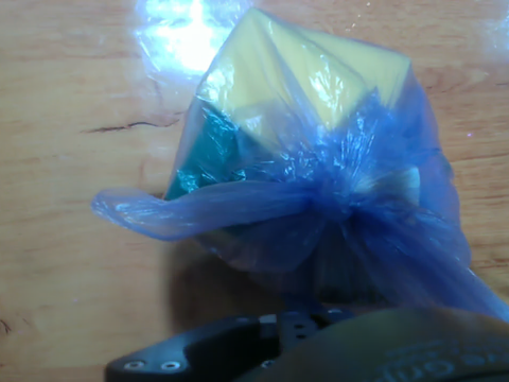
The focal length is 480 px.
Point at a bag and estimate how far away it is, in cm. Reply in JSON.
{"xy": [311, 192], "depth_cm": 31.1}
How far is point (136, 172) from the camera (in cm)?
41.8
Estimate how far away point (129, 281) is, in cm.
43.6
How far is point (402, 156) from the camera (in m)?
0.32
